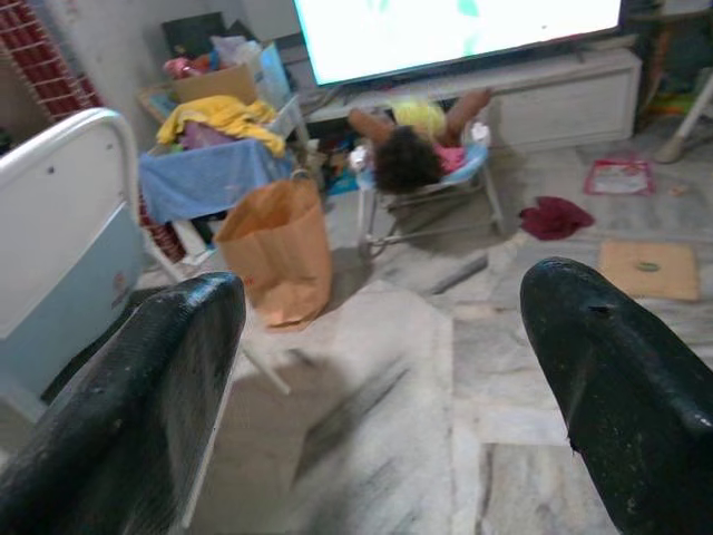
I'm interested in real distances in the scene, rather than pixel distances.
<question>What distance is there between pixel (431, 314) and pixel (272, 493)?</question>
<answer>56 centimeters.</answer>
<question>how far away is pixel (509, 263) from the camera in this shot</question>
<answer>126 centimeters.</answer>
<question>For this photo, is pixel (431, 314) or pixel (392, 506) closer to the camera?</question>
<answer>Pixel (392, 506).</answer>
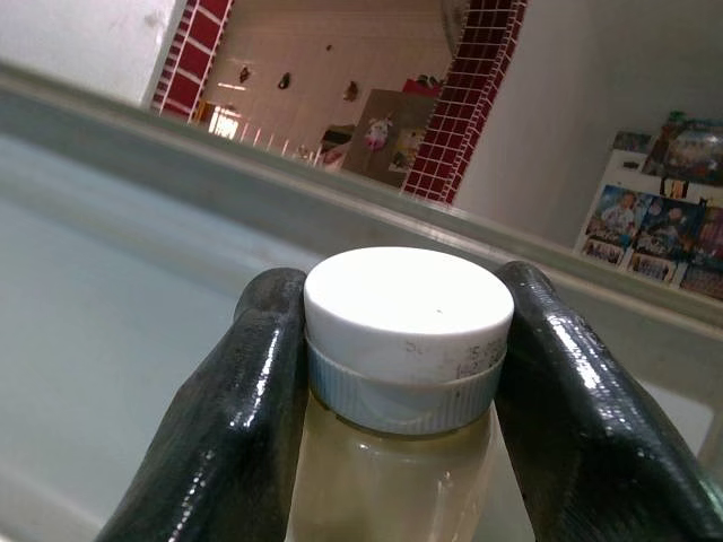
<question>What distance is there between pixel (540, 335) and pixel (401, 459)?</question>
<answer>3 centimeters.</answer>
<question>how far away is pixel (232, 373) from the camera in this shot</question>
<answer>6 centimeters.</answer>
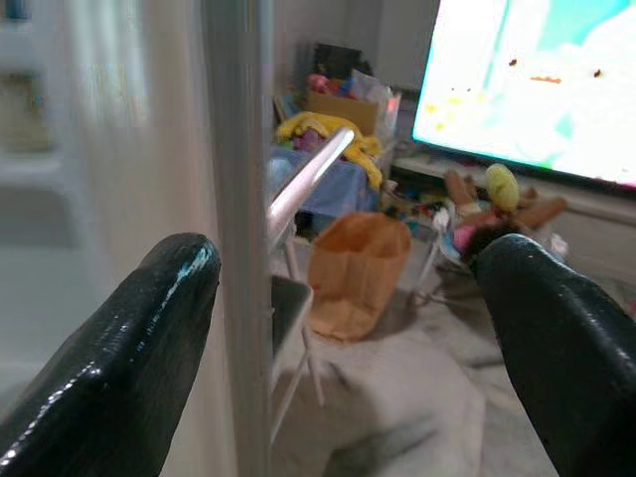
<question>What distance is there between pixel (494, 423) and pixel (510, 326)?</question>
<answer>110 centimeters.</answer>
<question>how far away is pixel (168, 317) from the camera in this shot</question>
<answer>7 centimeters.</answer>
